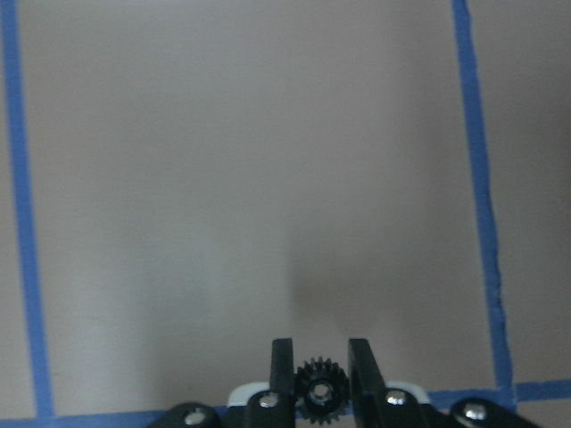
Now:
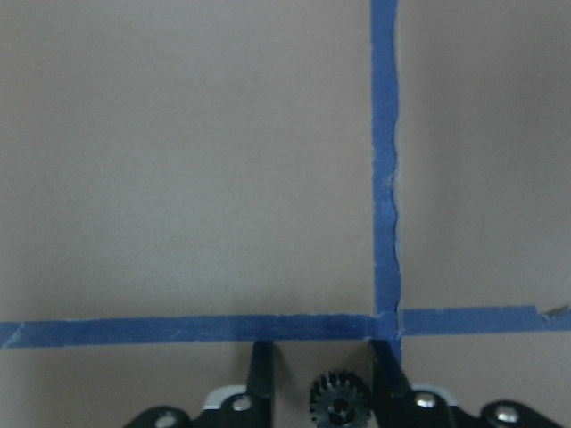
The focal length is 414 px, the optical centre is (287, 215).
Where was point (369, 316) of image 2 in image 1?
[492, 389]
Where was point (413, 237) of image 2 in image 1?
[518, 332]
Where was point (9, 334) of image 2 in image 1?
hidden
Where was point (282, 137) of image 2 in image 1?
[420, 267]
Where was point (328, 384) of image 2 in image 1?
moved
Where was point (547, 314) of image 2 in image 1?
out of view
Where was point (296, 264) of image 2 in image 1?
[437, 355]
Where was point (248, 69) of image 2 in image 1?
[394, 222]
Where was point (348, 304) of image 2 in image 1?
[476, 382]
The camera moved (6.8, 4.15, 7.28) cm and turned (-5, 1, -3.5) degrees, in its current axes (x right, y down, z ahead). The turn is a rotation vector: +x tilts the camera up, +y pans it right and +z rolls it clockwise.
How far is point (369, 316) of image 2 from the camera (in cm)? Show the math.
Match in image 1: (492, 389)
Lens distortion: small
Without the rotation = (492, 389) rotated by (5, -1, 3.5) degrees = (467, 358)
Parallax in x = 467 - 369 = 98 px
Pixels from centre = 467 - 287 = 180 px
Depth = (focal length × move right - pixels from centre × move ahead) / parallax = (414 × 6.8 - 180 × 7.28) / 98 = (2815.2 - 1310.4) / 98 = 1504.8 / 98 = 15.4 cm
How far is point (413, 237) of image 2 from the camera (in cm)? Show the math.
Match in image 1: (518, 332)
Lens distortion: small
Without the rotation = (518, 332) rotated by (5, -1, 3.5) degrees = (498, 306)
Parallax in x = 498 - 413 = 85 px
Pixels from centre = 498 - 287 = 211 px
Depth = (focal length × move right - pixels from centre × move ahead) / parallax = (414 × 6.8 - 211 × 7.28) / 85 = (2815.2 - 1536.08) / 85 = 1279.12 / 85 = 15.0 cm
